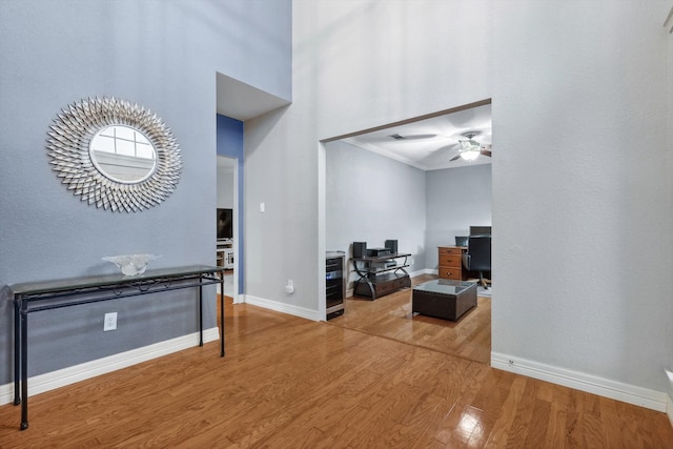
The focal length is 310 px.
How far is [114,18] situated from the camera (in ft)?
7.64

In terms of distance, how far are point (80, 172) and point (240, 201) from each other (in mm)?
2096

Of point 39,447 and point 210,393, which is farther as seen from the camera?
point 210,393

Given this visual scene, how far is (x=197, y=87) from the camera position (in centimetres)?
281

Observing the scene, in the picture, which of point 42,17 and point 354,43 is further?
point 354,43

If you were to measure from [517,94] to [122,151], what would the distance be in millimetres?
2940

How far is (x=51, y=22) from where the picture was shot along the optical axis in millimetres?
2057

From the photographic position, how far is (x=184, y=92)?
2.72 m

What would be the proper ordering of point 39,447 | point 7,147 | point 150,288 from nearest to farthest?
point 39,447 < point 7,147 < point 150,288

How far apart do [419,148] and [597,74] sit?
3.77 metres

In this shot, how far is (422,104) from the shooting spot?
265 cm

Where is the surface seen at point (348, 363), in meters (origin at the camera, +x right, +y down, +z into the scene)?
(0.09, 1.06, 2.38)

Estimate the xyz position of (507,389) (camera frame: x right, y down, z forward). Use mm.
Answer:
(1096, 1059, 1989)

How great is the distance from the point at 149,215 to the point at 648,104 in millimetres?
3443

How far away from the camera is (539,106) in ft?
6.96

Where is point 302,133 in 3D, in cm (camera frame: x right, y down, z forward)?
(-39, -105, 357)

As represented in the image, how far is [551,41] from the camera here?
208cm

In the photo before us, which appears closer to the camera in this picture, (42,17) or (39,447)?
(39,447)

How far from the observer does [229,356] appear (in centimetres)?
251

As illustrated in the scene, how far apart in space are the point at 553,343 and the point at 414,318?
64.8 inches

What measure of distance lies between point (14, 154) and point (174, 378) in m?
1.75

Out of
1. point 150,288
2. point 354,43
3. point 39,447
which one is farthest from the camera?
point 354,43

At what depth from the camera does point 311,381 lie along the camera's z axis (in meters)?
2.11
